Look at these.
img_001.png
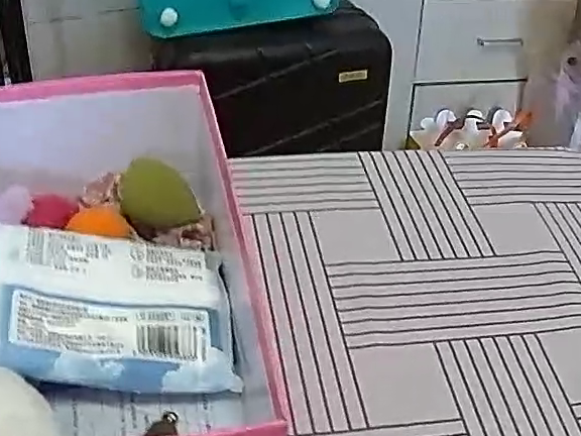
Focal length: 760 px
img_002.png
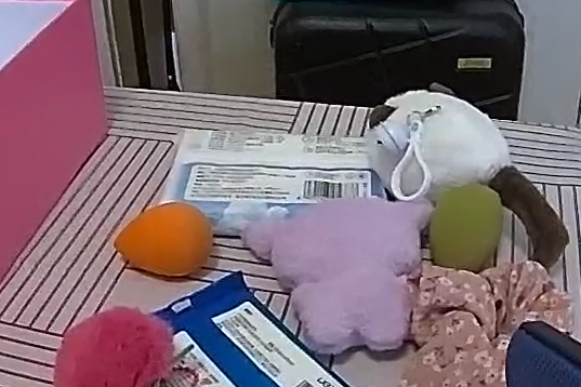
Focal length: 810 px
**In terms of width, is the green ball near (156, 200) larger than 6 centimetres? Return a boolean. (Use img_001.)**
false

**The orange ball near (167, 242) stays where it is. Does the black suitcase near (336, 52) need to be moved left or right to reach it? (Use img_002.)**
left

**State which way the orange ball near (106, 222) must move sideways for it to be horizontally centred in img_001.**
right

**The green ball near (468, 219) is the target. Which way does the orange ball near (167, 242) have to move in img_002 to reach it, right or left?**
right

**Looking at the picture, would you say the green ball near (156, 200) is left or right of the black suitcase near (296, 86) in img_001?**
left

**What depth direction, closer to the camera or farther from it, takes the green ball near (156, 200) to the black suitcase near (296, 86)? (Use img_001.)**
farther

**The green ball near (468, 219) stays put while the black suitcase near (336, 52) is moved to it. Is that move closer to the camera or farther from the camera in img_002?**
closer

